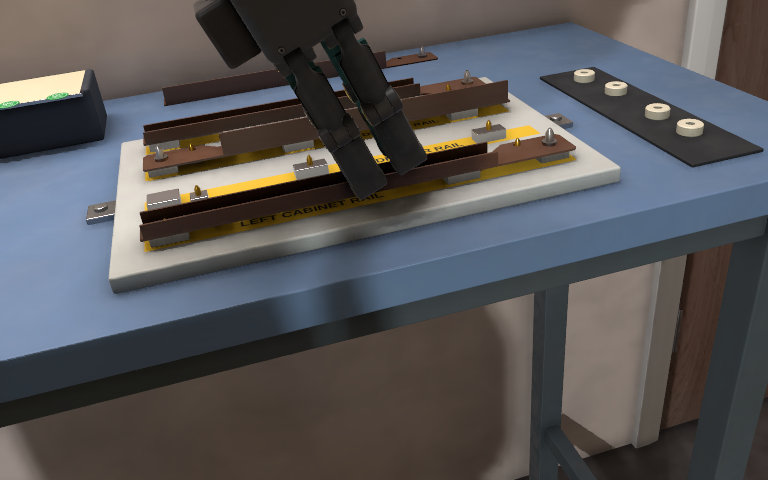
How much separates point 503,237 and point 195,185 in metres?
0.210

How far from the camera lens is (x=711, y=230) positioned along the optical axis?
0.526m

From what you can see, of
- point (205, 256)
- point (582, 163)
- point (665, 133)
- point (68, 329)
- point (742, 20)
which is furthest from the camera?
point (742, 20)

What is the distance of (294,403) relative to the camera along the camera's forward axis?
1.024 m

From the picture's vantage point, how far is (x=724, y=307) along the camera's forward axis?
1.999 feet

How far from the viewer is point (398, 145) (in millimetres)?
429

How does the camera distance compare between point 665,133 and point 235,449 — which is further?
point 235,449

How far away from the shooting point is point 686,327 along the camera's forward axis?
1.195 m

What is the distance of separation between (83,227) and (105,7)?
0.320 meters

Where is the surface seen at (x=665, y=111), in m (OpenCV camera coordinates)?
(0.226, -0.103, 0.559)

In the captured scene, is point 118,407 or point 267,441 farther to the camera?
point 267,441

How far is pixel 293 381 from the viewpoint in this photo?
100.4cm

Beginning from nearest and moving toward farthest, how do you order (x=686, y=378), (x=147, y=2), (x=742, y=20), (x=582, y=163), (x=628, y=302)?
(x=582, y=163), (x=147, y=2), (x=742, y=20), (x=628, y=302), (x=686, y=378)

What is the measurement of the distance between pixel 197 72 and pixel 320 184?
37.2cm

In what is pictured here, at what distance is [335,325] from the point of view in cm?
46.8

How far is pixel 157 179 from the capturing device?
0.526 m

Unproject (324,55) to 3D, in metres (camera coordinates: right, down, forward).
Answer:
(-0.068, -0.211, 0.795)

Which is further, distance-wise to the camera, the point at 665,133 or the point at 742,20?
the point at 742,20

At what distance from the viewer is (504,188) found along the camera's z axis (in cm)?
46.4

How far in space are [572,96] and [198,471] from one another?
2.509ft

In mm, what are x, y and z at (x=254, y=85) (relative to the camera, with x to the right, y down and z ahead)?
(-135, -161, 728)

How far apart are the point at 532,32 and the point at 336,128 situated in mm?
508

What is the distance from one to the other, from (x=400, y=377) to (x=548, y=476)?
0.328 meters
